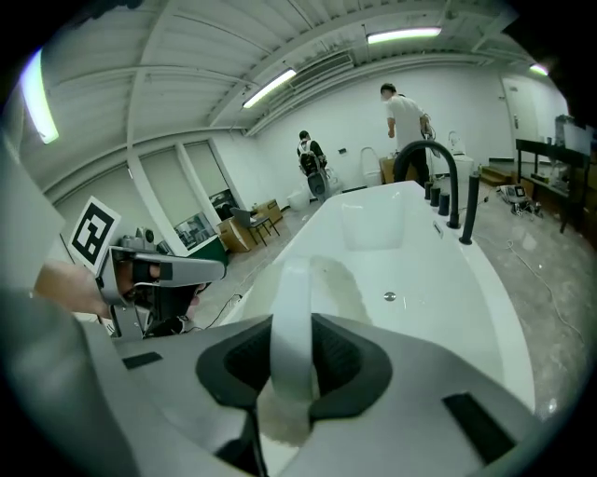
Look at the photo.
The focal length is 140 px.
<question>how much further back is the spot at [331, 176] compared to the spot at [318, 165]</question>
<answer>0.81 m</answer>
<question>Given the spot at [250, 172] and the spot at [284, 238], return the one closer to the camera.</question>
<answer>the spot at [284, 238]</answer>
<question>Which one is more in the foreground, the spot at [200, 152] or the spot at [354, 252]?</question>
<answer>the spot at [354, 252]</answer>
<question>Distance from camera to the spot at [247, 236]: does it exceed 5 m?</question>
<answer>no</answer>
